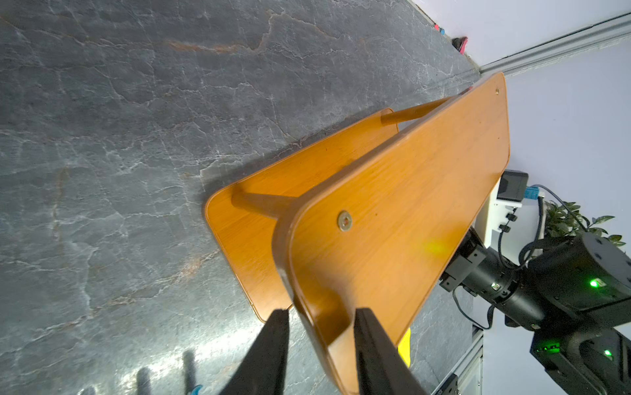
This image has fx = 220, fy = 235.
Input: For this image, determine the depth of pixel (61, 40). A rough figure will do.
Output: 138 mm.
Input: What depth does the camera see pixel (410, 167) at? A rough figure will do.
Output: 125 mm.
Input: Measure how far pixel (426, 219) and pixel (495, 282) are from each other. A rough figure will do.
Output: 186 mm.
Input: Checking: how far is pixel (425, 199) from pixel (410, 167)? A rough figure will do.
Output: 25 mm.
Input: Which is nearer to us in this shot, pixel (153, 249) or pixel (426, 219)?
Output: Pixel (426, 219).
